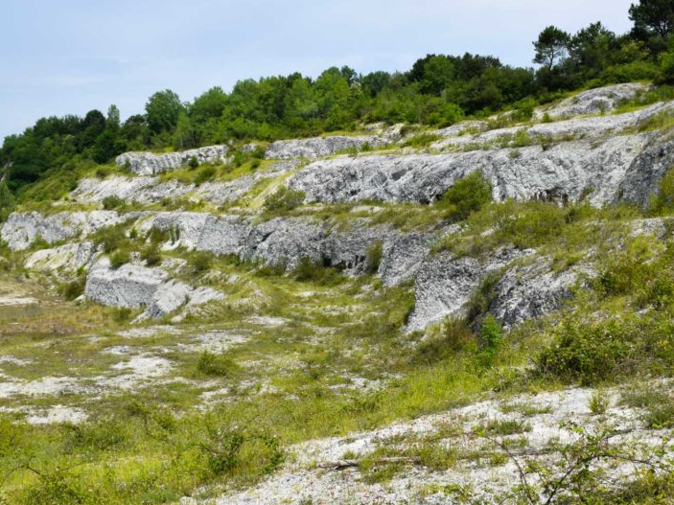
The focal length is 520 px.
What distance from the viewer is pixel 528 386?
10.6 meters

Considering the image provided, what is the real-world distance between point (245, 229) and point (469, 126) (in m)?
25.1

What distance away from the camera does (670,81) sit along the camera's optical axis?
46.6m

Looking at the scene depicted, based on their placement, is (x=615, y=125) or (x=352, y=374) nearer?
(x=352, y=374)

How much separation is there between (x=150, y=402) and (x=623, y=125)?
33.1 metres

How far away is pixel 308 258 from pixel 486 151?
48.9 feet

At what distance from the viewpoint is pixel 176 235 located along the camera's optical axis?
52.5 metres

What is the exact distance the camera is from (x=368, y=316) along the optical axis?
27.0 meters

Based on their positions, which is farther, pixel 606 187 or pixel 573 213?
pixel 606 187

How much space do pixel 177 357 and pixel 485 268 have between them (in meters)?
13.1

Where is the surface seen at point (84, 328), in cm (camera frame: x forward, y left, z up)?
(3604, 1647, -494)

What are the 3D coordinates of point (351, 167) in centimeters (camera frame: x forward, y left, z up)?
(4742, -139, 783)

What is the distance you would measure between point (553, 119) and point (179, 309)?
34.8m

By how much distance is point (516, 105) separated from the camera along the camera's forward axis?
60.9m

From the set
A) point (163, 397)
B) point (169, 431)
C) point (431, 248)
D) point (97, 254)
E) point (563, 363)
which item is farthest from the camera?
point (97, 254)

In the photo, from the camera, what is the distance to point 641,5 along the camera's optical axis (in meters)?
67.5

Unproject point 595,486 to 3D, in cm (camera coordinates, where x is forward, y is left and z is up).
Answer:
(607, -310, -280)

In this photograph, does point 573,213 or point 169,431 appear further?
point 573,213

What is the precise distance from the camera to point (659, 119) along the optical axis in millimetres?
29630

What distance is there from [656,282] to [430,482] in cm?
925

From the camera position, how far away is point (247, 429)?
453 inches

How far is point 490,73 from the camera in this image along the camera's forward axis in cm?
7227

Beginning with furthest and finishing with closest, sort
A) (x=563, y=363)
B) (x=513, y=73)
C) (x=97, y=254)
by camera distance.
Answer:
(x=513, y=73) > (x=97, y=254) > (x=563, y=363)
